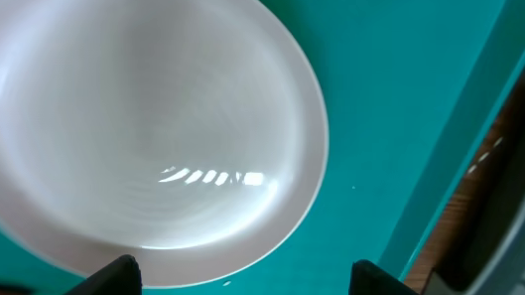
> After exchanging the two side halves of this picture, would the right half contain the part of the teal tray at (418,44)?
no
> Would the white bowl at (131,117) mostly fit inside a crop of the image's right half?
no
